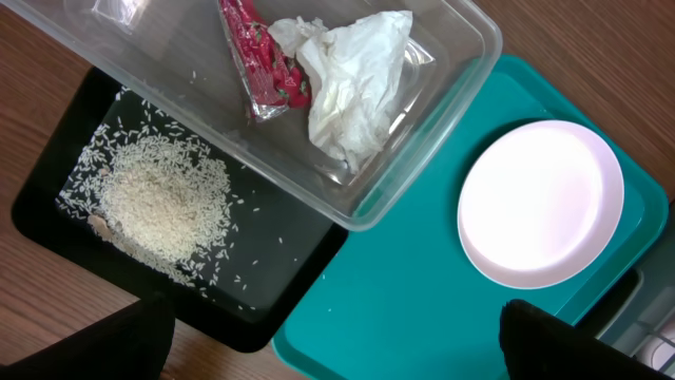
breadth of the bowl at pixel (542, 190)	18.9 centimetres
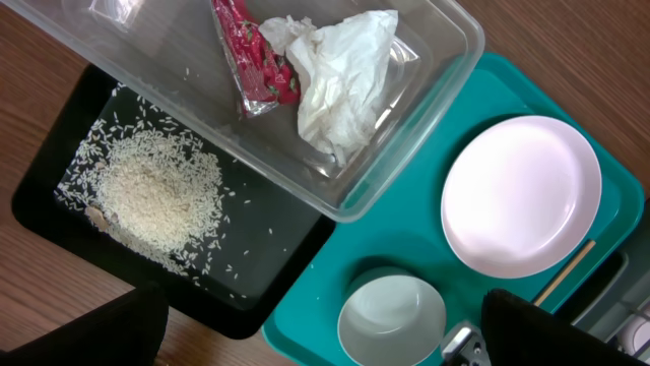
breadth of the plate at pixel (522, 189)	19.0 centimetres
